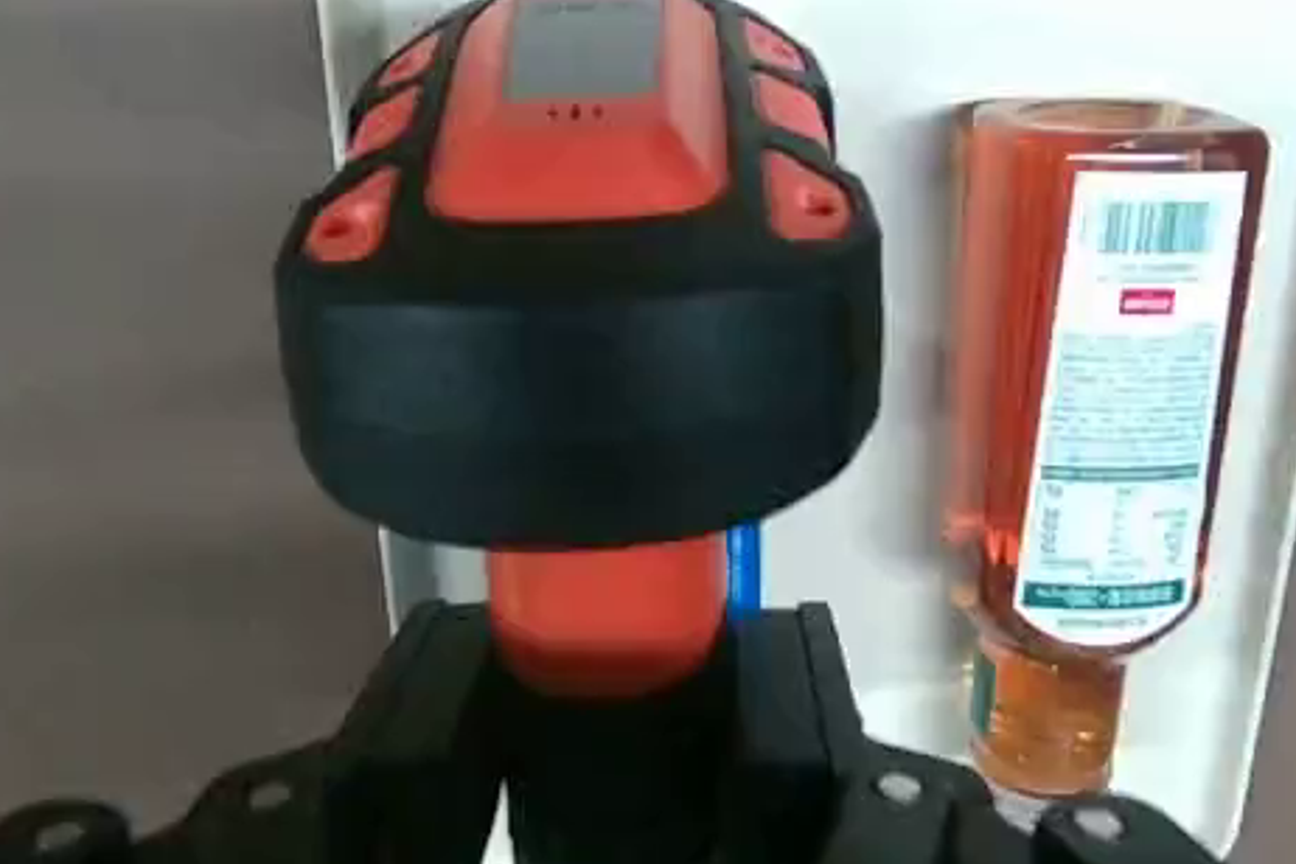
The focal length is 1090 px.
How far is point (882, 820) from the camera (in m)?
0.098
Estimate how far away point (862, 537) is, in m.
0.322
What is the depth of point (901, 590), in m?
0.328
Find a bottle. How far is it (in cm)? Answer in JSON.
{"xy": [1103, 208], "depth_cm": 23.0}
